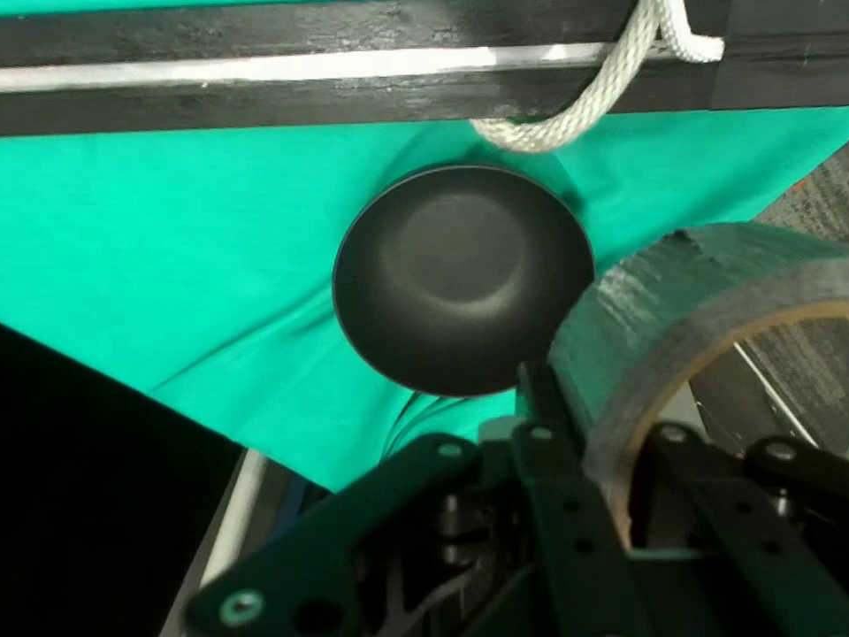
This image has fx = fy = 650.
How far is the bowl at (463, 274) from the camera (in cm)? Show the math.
True size ≈ 16.6 cm
Edges: (387, 377), (523, 176)
Size in pixels = √((523 − 387)² + (377 − 176)²) = 243 px
Distance = focal length × true size ÷ size in pixels = 650 × 16.6 ÷ 243 = 44.4 cm
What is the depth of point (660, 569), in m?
0.093
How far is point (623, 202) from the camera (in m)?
0.448
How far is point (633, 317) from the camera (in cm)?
13.1
